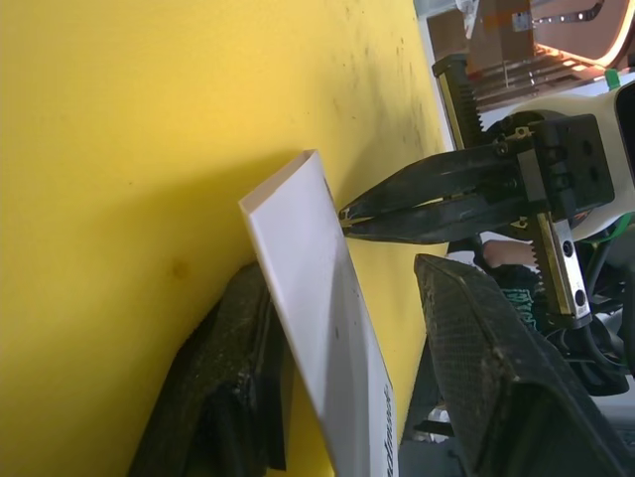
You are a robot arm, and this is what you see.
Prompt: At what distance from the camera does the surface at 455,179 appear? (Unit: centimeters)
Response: Its depth is about 13.4 centimeters.

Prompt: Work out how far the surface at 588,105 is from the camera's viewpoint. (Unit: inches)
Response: Roughly 6.1 inches from the viewpoint.

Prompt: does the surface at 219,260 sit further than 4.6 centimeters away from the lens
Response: yes

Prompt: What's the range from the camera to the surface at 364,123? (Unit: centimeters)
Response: The depth is 16.5 centimeters.

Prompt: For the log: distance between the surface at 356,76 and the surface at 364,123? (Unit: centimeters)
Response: About 2.0 centimeters apart.

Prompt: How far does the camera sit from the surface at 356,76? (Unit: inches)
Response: Somewhere near 6.5 inches.

